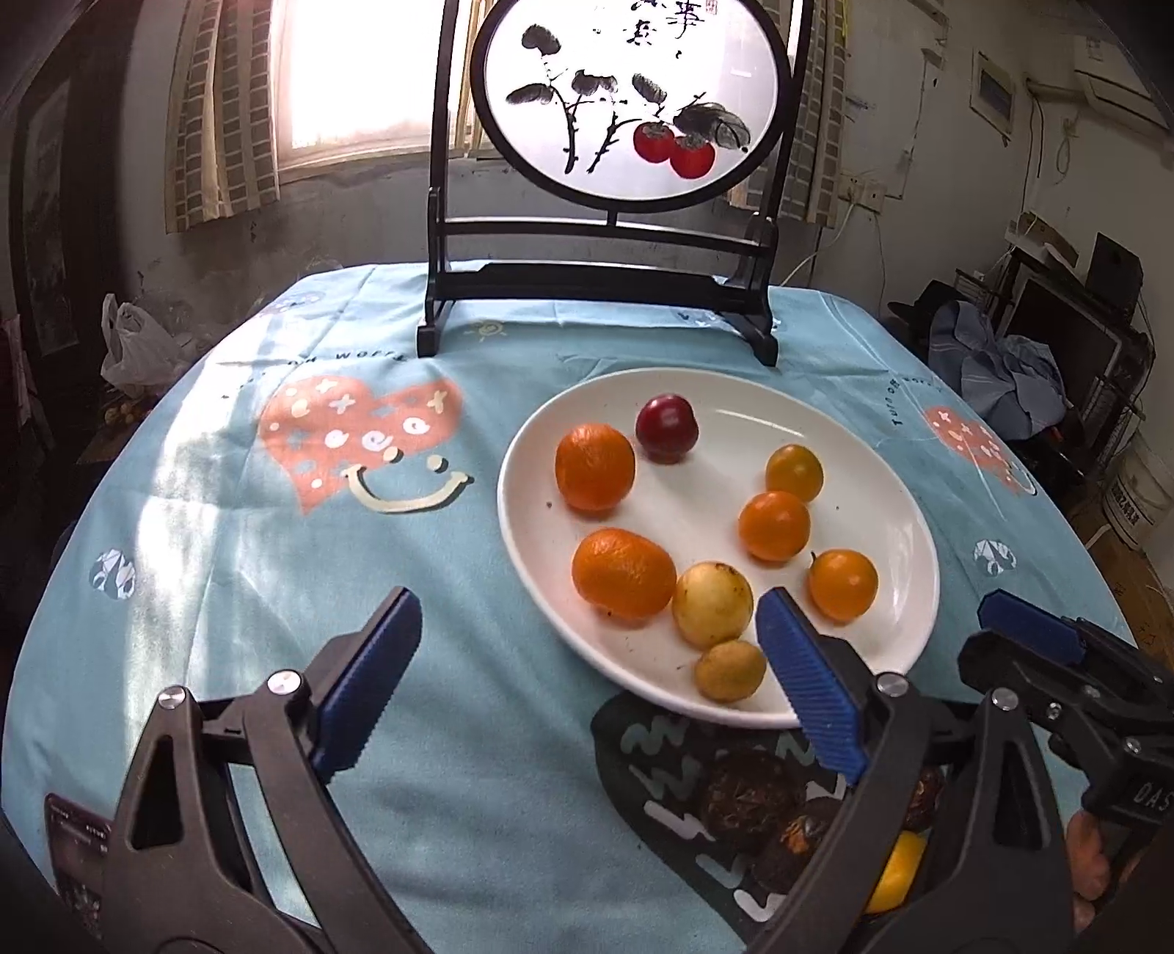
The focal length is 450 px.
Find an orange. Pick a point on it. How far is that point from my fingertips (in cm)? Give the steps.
Where the fingertips would meet: at (586, 583), depth: about 13.1 cm
Orange: at (593, 459), depth: about 22.9 cm
Ahead = object depth - fingertip depth = 22.9 - 13.1 = 9.8 cm
Right of the fingertips: about 0.3 cm
Down from the fingertips: about -3.8 cm
Straight-line distance = sqrt(ahead^2 + right^2 + down^2) = sqrt(9.8^2 + 0.3^2 + (-3.8)^2) = 10.5 cm
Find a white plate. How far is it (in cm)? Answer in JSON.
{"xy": [687, 505], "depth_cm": 26.1}
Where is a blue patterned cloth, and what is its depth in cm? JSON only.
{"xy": [515, 800], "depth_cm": 13.6}
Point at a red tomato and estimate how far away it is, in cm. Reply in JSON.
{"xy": [690, 157], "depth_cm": 35.0}
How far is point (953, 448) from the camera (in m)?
0.340
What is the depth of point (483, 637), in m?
0.185
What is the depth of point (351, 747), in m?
0.065
